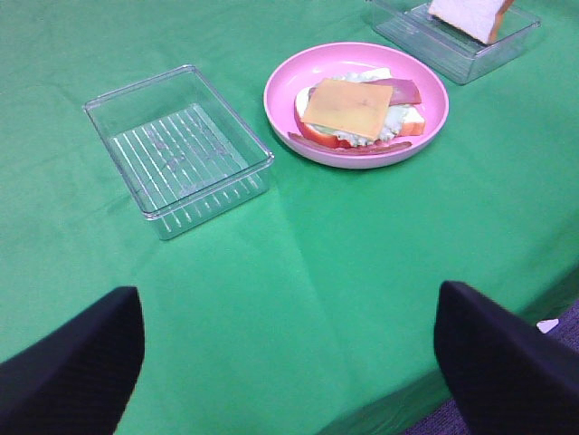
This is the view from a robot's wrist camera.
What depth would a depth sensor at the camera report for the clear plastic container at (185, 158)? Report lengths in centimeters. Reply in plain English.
Roughly 49.8cm.
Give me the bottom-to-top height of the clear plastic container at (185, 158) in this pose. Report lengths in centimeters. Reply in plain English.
It stands 4.8cm high.
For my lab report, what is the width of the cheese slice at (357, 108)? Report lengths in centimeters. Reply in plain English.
8.7cm wide.
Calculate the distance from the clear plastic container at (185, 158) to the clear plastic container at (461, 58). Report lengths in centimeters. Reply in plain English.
My estimate is 35.6cm.
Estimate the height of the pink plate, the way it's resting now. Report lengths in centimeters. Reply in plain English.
It's 3.0cm tall.
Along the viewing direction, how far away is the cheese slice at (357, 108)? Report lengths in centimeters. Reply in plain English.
I'd estimate 50.1cm.
